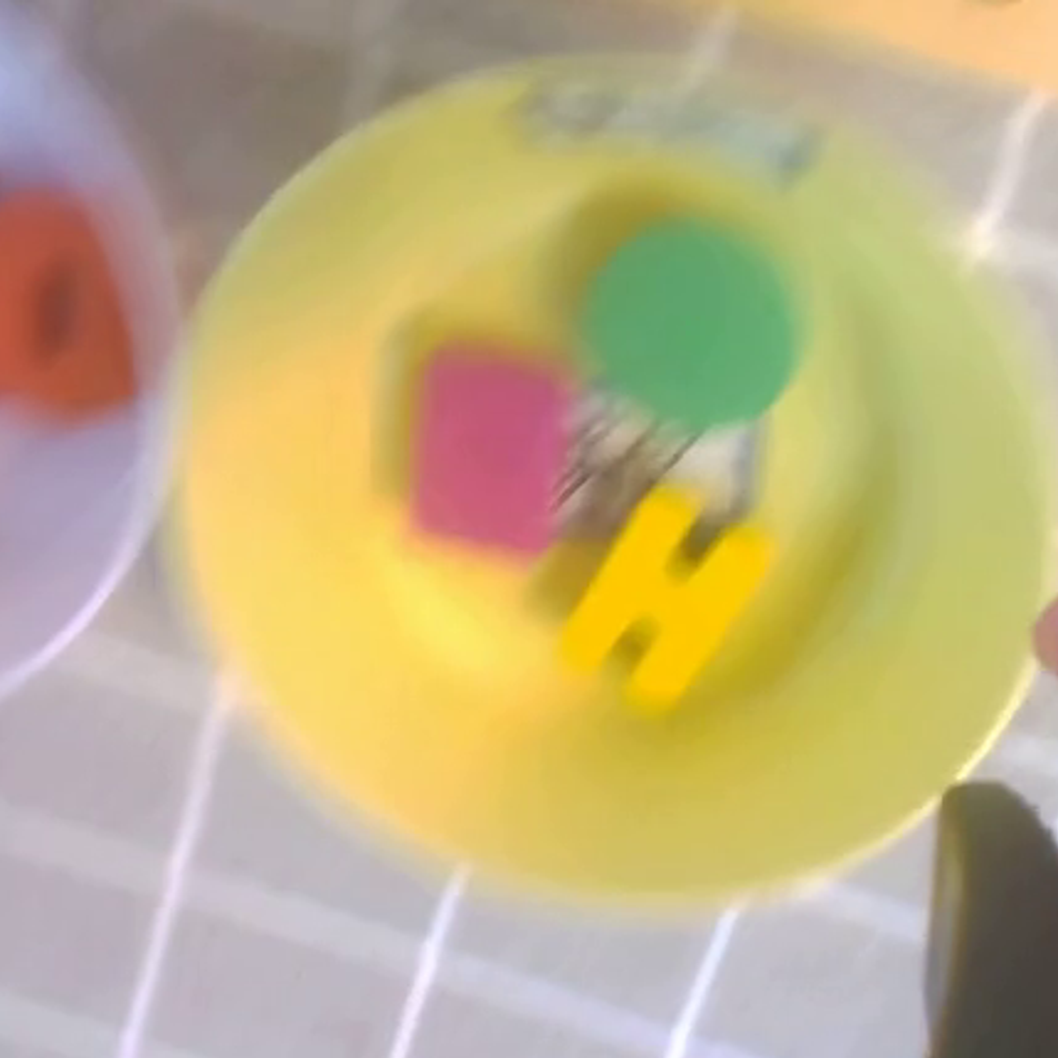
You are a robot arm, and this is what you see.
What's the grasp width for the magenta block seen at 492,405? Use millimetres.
24 millimetres
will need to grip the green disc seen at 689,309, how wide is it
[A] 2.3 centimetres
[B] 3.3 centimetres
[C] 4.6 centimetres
B
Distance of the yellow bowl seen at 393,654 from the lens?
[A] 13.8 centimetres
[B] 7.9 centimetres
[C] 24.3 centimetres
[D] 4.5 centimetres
C
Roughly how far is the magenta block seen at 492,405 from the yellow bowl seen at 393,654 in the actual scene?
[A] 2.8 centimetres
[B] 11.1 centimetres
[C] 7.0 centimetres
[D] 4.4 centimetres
D
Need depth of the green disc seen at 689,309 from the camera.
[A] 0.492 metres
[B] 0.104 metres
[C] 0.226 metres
C
